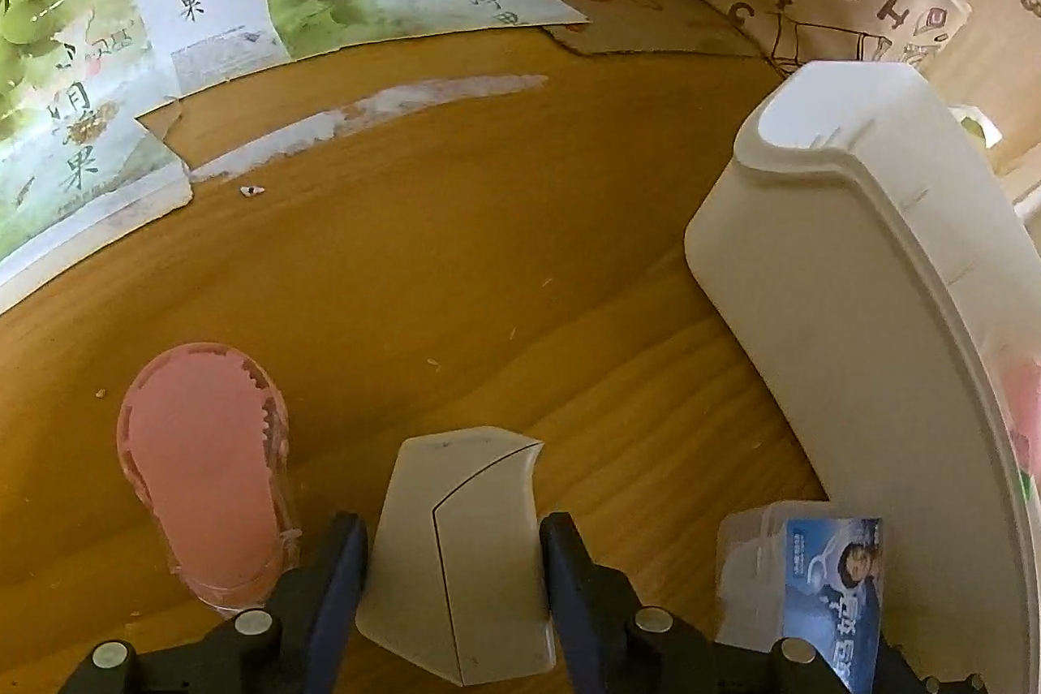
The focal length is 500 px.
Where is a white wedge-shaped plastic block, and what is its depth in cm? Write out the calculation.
Pixel: (461, 553)
Edges: (369, 563), (540, 552)
Span in the image = √((540 - 369)² + (563 - 552)²) = 171 px
True span ≈ 3.9 cm
Depth = focal length × true span / span in the image = 500 × 3.9 / 171 = 11.4 cm
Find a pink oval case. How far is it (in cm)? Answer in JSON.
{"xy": [208, 472], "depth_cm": 11.1}
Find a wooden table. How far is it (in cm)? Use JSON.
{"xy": [448, 279], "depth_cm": 15.2}
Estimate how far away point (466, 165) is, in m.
0.166
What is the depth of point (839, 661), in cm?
9.7
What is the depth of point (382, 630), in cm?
10.4
